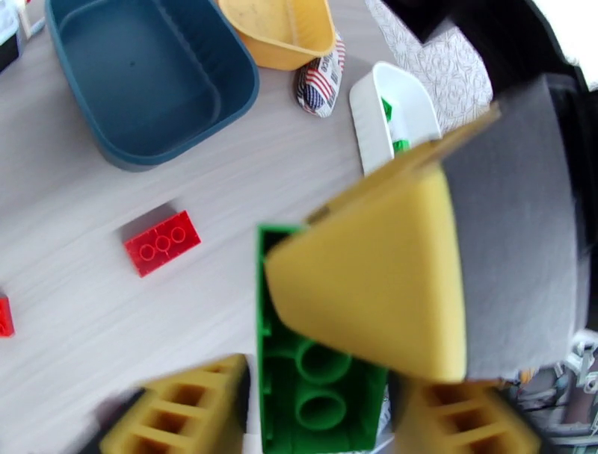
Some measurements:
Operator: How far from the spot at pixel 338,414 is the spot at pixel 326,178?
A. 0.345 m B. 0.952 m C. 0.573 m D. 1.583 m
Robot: A
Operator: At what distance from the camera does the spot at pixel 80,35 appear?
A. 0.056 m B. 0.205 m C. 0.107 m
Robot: B
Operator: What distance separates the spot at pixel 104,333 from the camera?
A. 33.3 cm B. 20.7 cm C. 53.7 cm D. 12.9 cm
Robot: B
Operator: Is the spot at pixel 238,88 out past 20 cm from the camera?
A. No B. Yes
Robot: B
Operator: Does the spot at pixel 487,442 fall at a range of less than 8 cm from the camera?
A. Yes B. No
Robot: A
